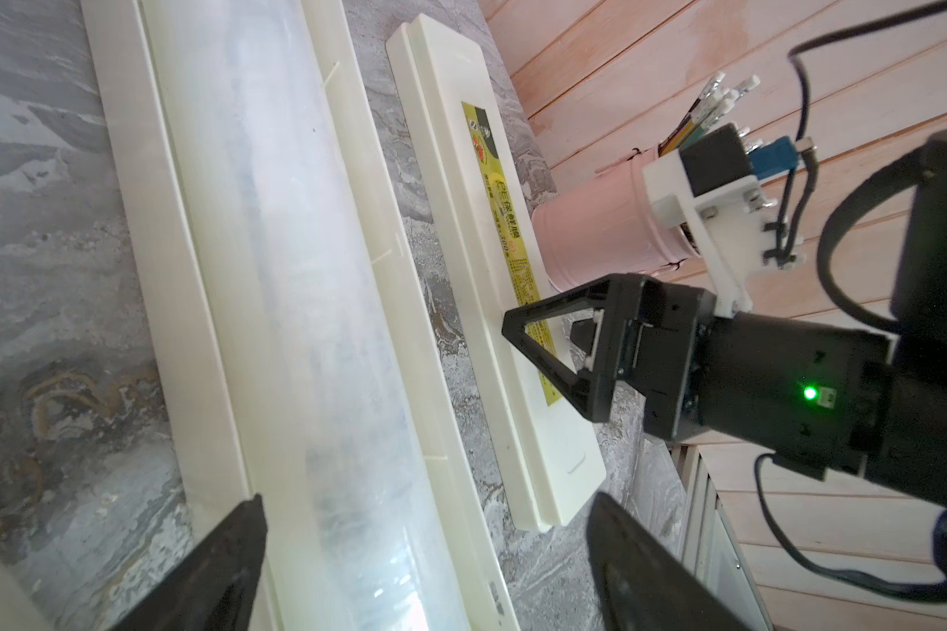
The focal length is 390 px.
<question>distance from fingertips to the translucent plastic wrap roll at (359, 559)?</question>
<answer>3.4 centimeters</answer>
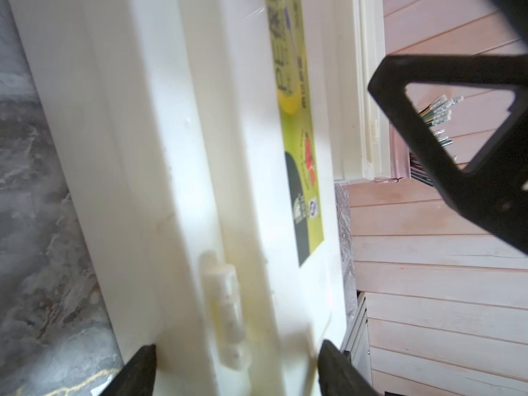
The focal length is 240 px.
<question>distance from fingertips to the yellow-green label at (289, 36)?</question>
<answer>11.4 centimeters</answer>
